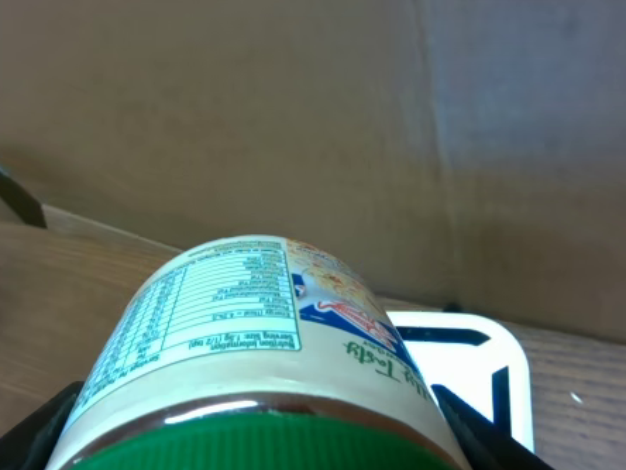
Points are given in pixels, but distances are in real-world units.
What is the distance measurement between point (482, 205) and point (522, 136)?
0.046 m

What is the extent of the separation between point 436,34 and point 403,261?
152 millimetres

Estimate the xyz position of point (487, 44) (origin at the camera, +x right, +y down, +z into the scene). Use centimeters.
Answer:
(6.2, -6.9, 17.2)

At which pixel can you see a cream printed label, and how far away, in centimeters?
(244,335), 7.1 centimeters

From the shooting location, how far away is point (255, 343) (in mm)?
70

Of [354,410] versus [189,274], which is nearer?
[354,410]

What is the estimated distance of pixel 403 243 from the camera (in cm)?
28.2

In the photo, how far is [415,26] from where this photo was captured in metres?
0.178

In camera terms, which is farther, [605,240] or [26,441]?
[605,240]

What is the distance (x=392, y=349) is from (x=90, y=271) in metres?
0.460

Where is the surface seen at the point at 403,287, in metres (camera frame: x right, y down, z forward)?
(0.061, 0.036, 0.320)

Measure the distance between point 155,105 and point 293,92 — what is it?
10.5 cm

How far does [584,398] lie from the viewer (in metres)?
0.255

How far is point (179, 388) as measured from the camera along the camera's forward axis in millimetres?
63

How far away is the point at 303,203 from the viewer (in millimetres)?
295

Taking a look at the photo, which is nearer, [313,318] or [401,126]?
[313,318]

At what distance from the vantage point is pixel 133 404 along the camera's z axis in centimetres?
6.3

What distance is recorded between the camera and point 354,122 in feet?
0.741
